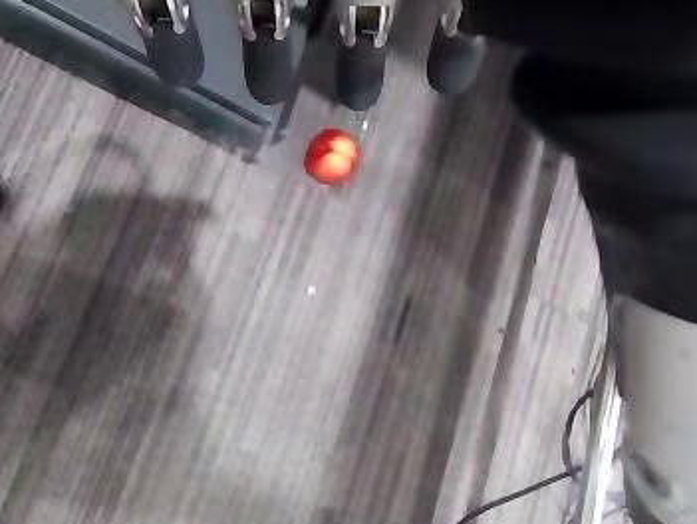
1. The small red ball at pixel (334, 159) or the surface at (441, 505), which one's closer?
The small red ball at pixel (334, 159).
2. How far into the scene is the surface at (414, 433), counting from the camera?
Approx. 57.2 cm.
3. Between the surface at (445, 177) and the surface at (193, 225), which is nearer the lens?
The surface at (193, 225).
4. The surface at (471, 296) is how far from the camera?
Approx. 59.8 cm.
